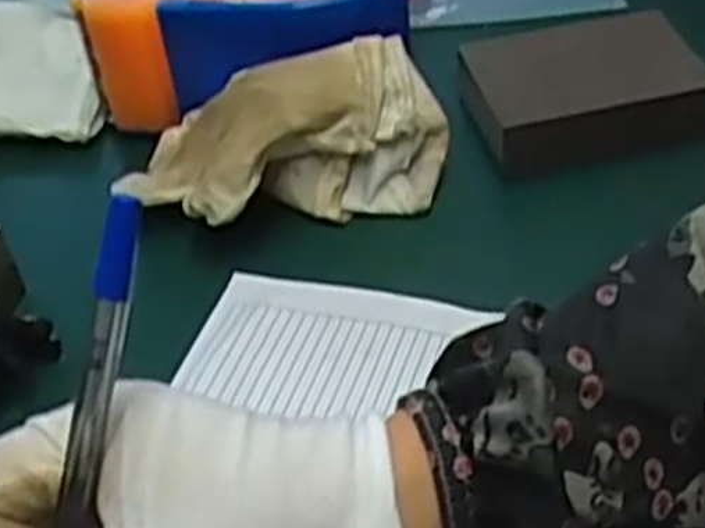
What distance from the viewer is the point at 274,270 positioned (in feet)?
1.351

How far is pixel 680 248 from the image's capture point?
0.294 metres

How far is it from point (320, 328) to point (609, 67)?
16.9cm

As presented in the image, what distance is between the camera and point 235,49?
46.5 centimetres

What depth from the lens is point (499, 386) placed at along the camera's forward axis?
0.269 meters

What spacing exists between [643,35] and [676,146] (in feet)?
0.179

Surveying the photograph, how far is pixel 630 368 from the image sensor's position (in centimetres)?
27.5

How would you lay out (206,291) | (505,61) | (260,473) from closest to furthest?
(260,473) → (206,291) → (505,61)

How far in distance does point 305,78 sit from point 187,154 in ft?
0.182

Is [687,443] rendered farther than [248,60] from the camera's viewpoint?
No

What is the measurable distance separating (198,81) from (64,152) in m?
0.078

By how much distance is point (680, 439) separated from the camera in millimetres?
272

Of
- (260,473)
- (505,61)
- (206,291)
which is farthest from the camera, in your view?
(505,61)

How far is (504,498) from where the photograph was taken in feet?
0.854

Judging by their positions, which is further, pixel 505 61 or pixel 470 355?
pixel 505 61

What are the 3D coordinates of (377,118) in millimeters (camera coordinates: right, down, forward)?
(11, -56, 430)

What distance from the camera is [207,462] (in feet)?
0.859

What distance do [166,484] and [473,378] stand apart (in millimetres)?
81

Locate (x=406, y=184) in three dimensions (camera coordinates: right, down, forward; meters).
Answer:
(0.022, -0.031, 0.435)

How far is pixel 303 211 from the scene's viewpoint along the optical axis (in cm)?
44.1

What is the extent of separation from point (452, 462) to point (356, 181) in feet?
0.630

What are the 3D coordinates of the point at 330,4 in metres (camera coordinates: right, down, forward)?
(-0.008, -0.106, 0.459)

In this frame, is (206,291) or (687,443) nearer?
(687,443)
